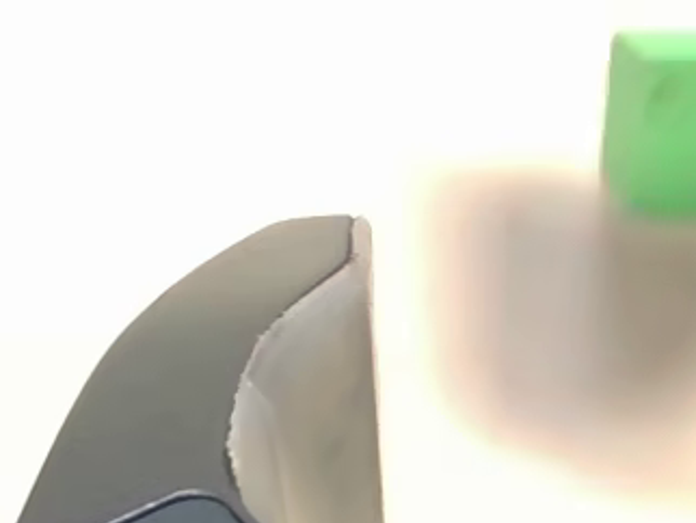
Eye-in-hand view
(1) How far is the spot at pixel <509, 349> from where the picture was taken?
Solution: 262 millimetres or so.
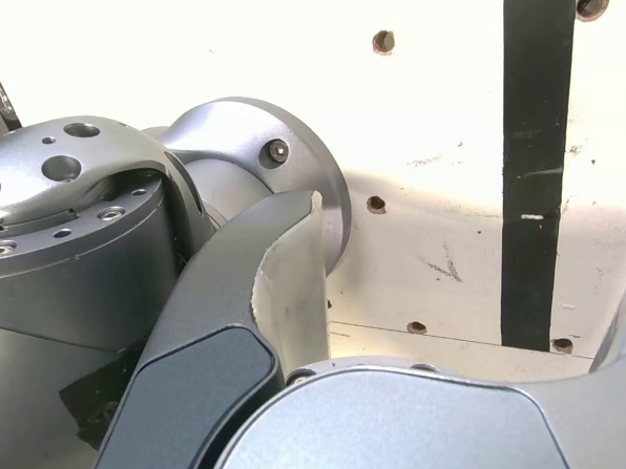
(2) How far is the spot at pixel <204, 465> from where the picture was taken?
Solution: 56 millimetres or so.
